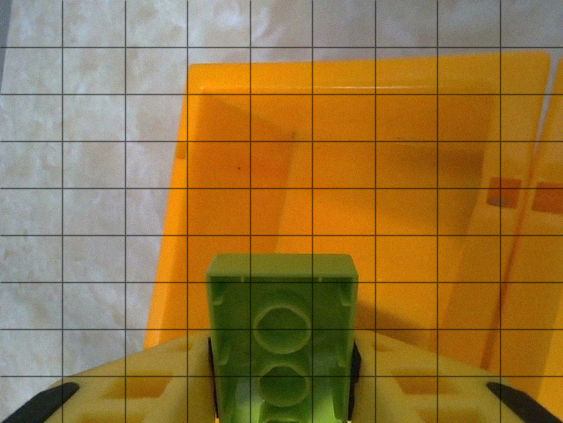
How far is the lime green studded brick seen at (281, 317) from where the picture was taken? About 8 cm.
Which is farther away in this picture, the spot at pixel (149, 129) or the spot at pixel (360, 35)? The spot at pixel (149, 129).
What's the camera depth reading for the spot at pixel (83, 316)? About 31 cm.
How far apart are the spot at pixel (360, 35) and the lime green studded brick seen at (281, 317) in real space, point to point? About 16 cm.
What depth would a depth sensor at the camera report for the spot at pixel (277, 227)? About 20 cm.
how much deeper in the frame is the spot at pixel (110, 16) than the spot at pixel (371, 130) About 14 cm.
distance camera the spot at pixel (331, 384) About 8 cm.
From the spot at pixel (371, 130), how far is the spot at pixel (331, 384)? About 11 cm.
